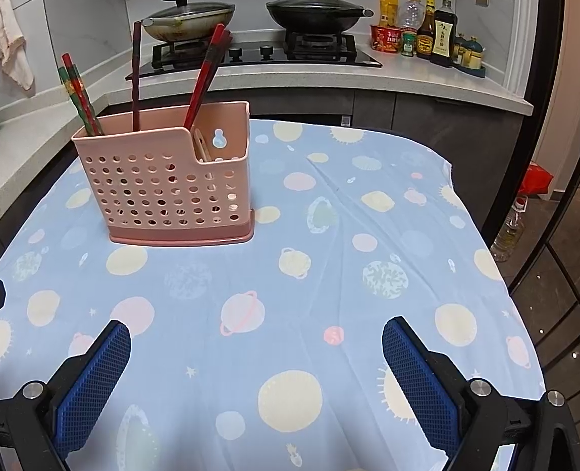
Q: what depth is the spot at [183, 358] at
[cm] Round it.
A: It's about 25 centimetres away.
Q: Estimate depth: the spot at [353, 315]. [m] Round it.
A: Approximately 0.29 metres.
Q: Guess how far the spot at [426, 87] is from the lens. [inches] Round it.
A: About 29 inches from the camera.
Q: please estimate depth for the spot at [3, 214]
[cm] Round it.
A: Looks like 35 centimetres.
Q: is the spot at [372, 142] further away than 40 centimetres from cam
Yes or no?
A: yes
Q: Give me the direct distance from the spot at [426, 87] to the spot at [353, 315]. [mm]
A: Approximately 720 millimetres.
